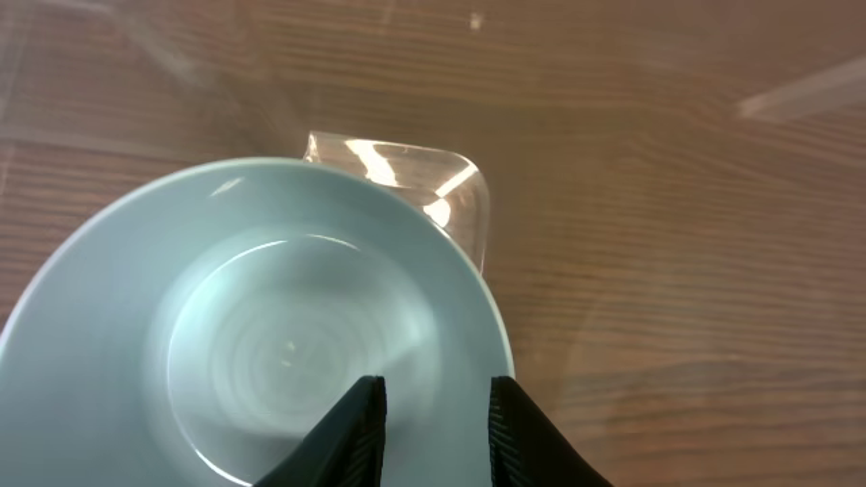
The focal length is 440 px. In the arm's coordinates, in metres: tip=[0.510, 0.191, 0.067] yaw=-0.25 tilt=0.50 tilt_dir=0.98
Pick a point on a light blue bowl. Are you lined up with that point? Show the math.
Light blue bowl: at (260, 283)
Where the gripper would land: (402, 355)
Offset right in the picture ≈ -0.045 m
Offset up in the picture ≈ 0.024 m
Picture right, in the arm's axes = (cos(yaw), sin(yaw)) = (cos(-0.25), sin(-0.25)) = (0.969, -0.247)
Picture up, in the arm's axes = (-sin(yaw), cos(yaw)) = (0.247, 0.969)
Move = offset right × picture right + offset up × picture up = -0.045 × (0.969, -0.247) + 0.024 × (0.247, 0.969) = (-0.038, 0.034) m
Goal = tip + move = (0.510, 0.191) + (-0.038, 0.034) = (0.472, 0.225) m
Distance to move = √((-0.038)² + 0.034²) = 0.051 m
Lined up (within 0.02 m)? 0.051 ≥ 0.02, so no
